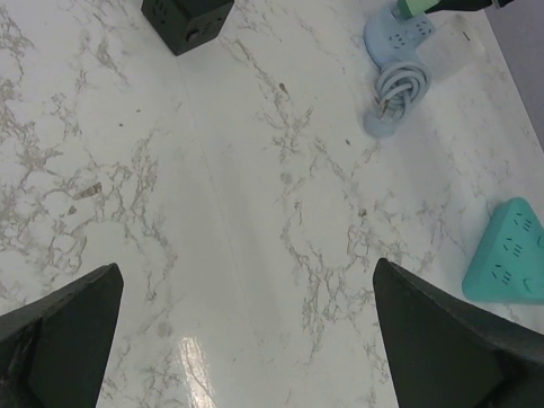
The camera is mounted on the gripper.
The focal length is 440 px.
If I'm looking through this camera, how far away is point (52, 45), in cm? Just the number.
39.6
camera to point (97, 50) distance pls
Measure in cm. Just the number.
41.4
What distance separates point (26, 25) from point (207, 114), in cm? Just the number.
18.1
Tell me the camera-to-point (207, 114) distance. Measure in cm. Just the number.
44.3
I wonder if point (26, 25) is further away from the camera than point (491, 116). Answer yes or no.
No.
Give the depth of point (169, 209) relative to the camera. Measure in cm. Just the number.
39.8
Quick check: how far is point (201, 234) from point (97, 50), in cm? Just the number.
20.1
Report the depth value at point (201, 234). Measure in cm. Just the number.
40.3
